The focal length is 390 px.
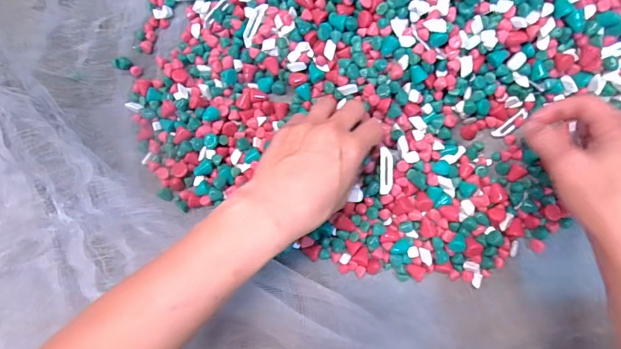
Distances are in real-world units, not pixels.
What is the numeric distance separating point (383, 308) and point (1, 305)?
13.74 inches

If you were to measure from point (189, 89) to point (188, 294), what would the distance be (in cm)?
21.4

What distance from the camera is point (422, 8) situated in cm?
31.7

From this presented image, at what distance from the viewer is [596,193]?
24.5 cm

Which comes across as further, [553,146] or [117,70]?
[117,70]

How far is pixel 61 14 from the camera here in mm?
387

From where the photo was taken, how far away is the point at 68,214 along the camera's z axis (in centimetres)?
33.4

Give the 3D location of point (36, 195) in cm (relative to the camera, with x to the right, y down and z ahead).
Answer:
(-24.2, 1.8, 34.8)

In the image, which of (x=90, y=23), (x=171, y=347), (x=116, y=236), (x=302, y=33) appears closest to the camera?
(x=171, y=347)

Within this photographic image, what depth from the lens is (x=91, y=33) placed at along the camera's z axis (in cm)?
39.0

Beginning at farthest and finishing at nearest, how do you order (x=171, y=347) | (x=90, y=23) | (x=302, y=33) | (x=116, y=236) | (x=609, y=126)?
(x=90, y=23), (x=302, y=33), (x=116, y=236), (x=609, y=126), (x=171, y=347)

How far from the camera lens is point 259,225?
0.245 m

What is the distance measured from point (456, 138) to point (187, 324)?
272 mm

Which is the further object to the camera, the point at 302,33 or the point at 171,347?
the point at 302,33

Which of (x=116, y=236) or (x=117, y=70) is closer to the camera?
(x=116, y=236)

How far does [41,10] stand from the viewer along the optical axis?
388 mm

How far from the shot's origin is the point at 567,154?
265mm

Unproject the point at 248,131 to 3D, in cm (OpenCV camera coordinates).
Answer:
(-5.7, -4.0, 36.1)

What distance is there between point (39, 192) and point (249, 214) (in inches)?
8.82

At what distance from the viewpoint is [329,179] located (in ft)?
0.876

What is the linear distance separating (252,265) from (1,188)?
0.895 feet

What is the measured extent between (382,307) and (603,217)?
0.173 metres

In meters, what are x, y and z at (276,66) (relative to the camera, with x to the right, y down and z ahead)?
(-0.031, -0.100, 0.364)
